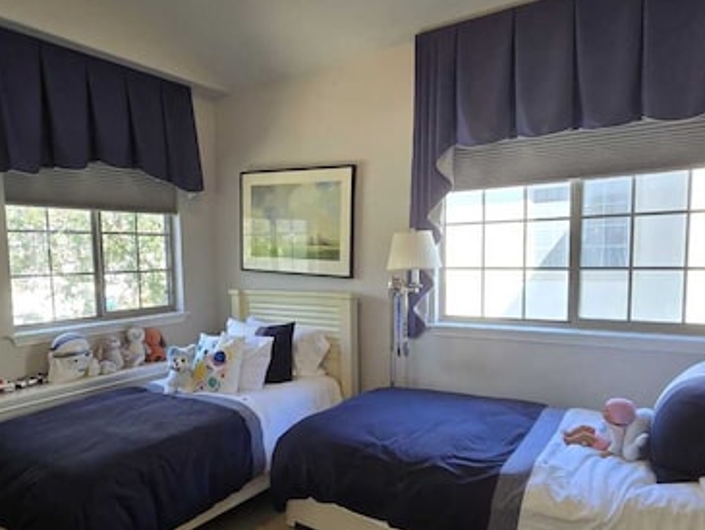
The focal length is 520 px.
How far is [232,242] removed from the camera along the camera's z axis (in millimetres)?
3877

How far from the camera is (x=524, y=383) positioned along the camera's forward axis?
283cm

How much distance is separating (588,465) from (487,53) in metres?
2.05

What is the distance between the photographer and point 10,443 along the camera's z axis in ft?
6.92

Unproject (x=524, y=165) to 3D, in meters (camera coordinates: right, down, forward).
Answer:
(0.92, -0.52, 2.86)

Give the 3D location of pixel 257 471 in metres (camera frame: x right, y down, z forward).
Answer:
(-0.48, 1.04, 2.51)

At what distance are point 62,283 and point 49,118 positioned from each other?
0.93m

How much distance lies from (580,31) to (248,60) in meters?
2.00

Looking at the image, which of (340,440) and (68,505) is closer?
(68,505)

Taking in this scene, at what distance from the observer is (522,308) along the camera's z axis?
2942mm

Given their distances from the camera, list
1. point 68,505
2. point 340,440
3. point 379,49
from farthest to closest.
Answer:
1. point 379,49
2. point 340,440
3. point 68,505

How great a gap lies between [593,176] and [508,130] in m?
0.48

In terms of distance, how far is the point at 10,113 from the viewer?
8.58 ft

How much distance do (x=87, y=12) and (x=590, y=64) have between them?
262 cm

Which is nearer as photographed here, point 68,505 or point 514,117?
point 68,505

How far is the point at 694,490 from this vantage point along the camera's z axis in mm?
1570

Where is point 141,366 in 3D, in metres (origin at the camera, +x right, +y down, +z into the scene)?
(-1.34, 0.65, 3.17)

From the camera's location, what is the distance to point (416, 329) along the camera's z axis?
10.2 feet

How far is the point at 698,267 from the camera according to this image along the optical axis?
2511mm

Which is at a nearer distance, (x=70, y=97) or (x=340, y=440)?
(x=340, y=440)

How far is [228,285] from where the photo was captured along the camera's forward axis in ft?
12.9

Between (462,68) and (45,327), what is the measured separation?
2.74 m

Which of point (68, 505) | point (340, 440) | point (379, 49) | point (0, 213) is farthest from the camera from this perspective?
point (379, 49)
